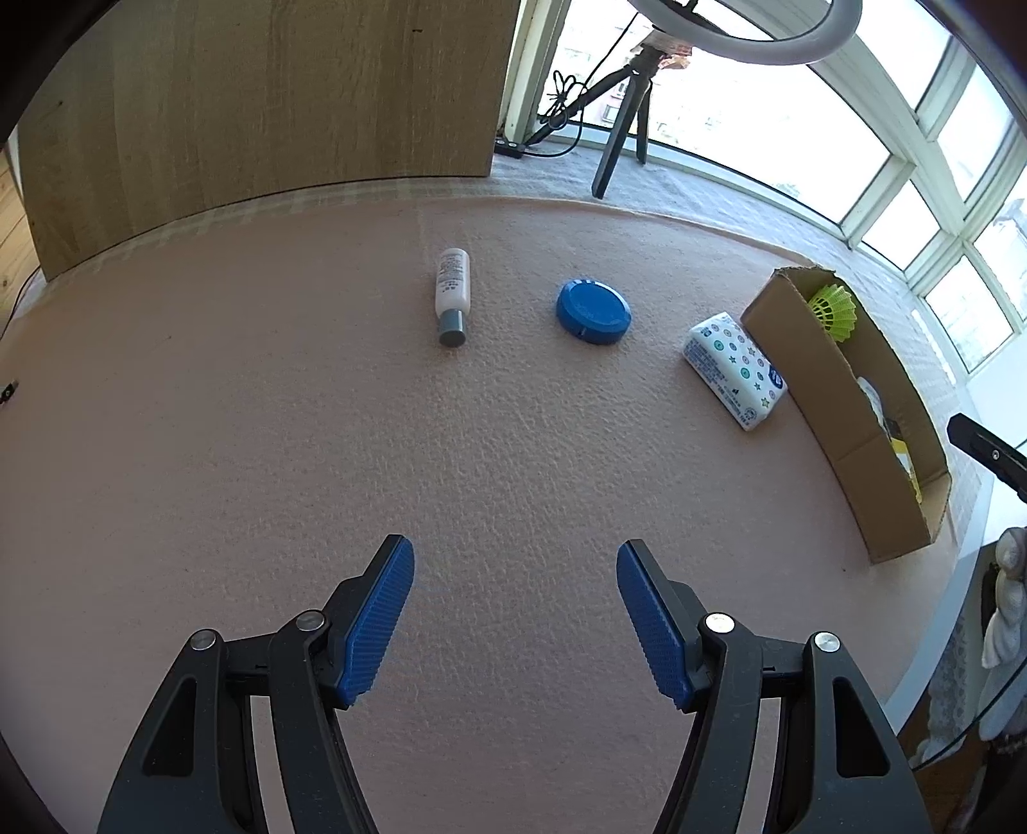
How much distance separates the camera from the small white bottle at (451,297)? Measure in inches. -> 8.4in.
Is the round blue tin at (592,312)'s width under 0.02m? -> No.
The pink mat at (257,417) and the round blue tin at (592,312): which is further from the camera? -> The round blue tin.
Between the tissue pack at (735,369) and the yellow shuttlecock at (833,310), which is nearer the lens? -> The tissue pack.
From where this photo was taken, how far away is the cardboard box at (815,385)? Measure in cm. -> 24.5cm.
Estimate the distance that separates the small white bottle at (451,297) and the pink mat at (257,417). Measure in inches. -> 5.0in.
